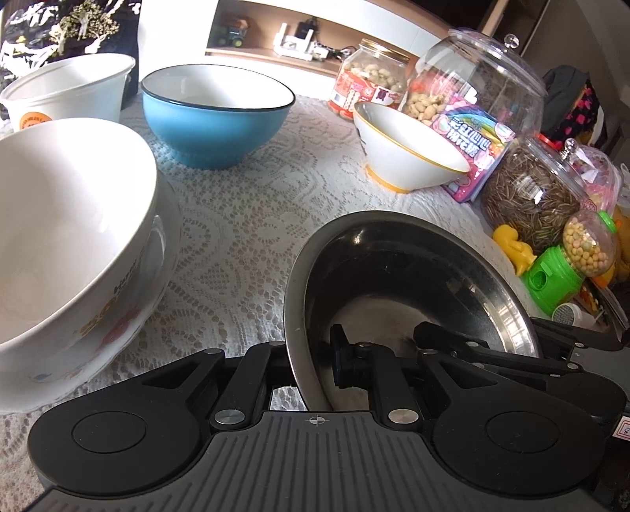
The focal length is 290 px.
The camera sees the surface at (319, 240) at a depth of 142 millimetres.
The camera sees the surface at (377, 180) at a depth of 335 millimetres.
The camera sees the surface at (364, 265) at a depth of 178 millimetres.
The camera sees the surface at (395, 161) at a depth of 278 millimetres.
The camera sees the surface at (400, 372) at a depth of 82 millimetres.
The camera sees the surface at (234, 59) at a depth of 1282 millimetres.
